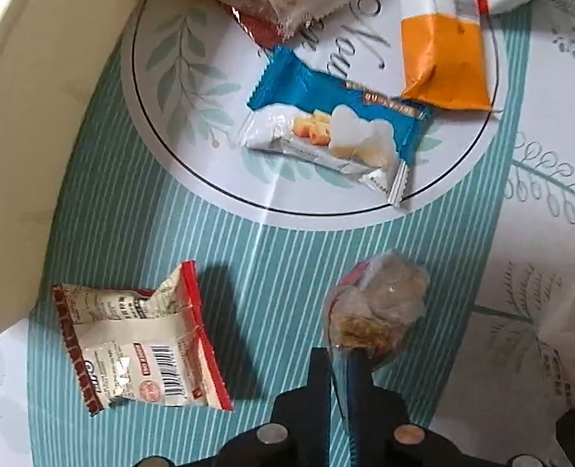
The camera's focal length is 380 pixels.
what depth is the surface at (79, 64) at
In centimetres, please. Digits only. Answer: 14.4
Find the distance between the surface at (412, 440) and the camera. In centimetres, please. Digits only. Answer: 7.1
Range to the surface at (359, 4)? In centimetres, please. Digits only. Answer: 17.3
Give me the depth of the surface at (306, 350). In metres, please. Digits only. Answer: 0.178
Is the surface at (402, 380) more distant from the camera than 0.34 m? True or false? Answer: False
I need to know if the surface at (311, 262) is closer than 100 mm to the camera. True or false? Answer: False
